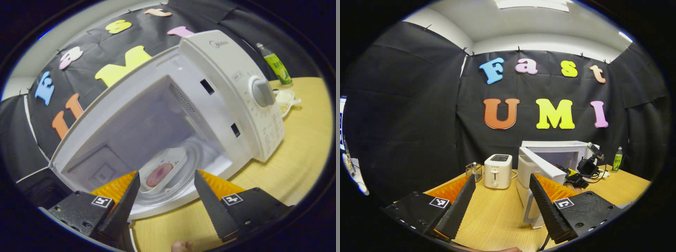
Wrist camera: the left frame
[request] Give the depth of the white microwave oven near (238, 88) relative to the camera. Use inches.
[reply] 4 inches
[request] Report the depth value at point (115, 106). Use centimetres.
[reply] 14 centimetres
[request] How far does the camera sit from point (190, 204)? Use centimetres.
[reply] 17 centimetres
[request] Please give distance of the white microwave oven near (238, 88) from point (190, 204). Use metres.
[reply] 0.24 metres
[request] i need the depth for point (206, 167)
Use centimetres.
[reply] 19 centimetres
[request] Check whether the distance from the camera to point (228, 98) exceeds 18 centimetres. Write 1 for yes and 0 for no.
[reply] 0
